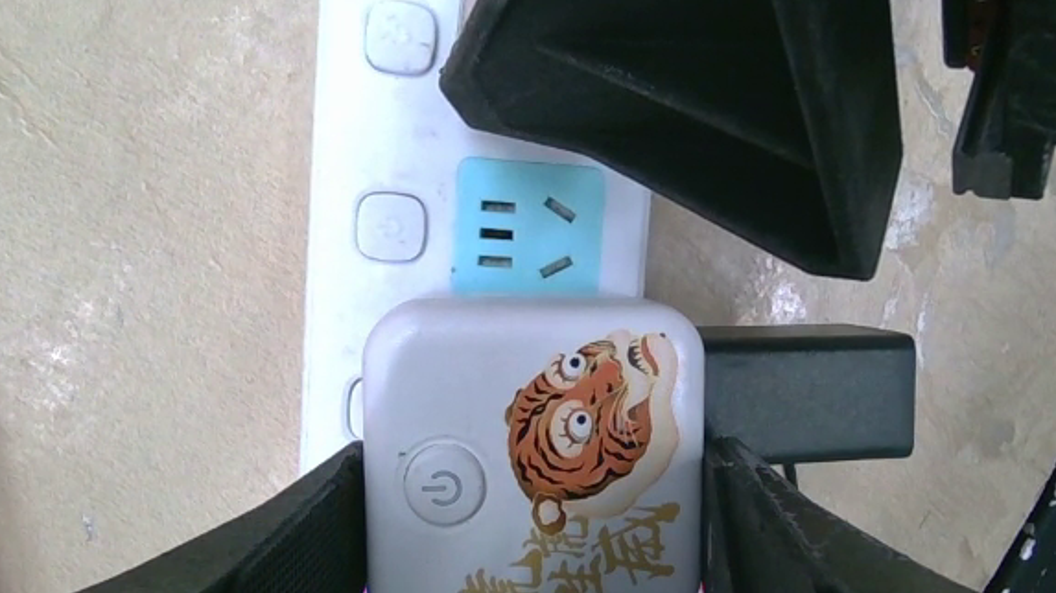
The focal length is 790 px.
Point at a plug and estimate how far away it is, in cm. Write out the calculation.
Position in the image: (529, 203)
Edge pixels: (456, 225), (601, 234)
Apparent size = √((601 - 456)² + (234 - 225)²) = 145 px
Physical size ≈ 3.3 cm
Distance = focal length · physical size / apparent size = 790 · 3.3 / 145 = 18.0 cm
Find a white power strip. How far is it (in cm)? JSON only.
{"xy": [393, 139], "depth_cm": 17.6}
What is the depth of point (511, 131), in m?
0.140
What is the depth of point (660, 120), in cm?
11.9
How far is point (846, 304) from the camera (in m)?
0.228
